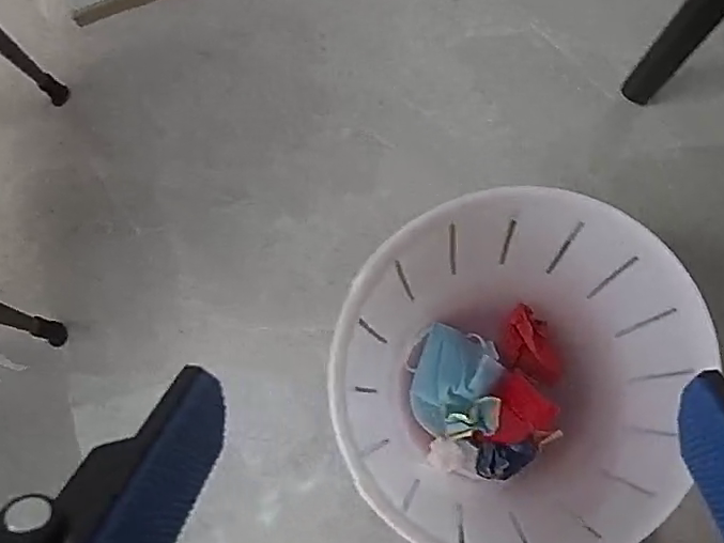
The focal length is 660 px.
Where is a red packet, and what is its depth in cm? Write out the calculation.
Location: (524, 345)
Edge pixels: (503, 328), (561, 359)
Size in the image = sqrt((561 - 503)**2 + (359 - 328)**2) = 66 px
True size ~ 6.4 cm
Distance = focal length * true size / size in the image = 660 * 6.4 / 66 = 64.0 cm
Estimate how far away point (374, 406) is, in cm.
48.3
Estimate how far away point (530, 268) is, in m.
0.542
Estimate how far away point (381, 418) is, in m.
0.494
